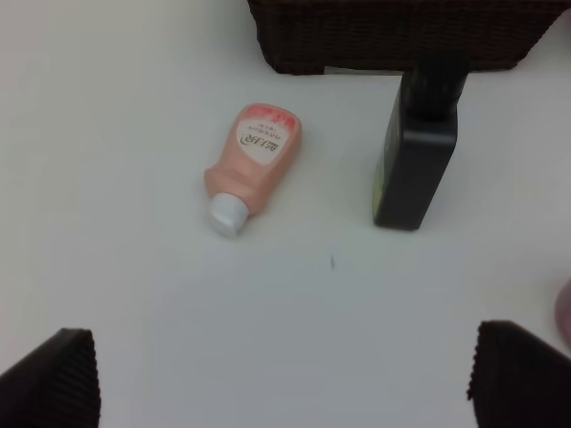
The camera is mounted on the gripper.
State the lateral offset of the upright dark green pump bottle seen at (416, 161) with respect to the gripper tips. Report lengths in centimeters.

right by 8.9

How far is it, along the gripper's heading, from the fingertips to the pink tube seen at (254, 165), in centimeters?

30.1

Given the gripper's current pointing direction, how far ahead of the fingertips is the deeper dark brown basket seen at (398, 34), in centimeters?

40.0

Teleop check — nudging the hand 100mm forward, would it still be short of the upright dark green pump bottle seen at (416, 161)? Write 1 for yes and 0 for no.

1

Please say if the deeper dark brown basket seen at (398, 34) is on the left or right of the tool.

right

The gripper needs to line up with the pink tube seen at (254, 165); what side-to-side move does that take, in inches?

left by 0.5

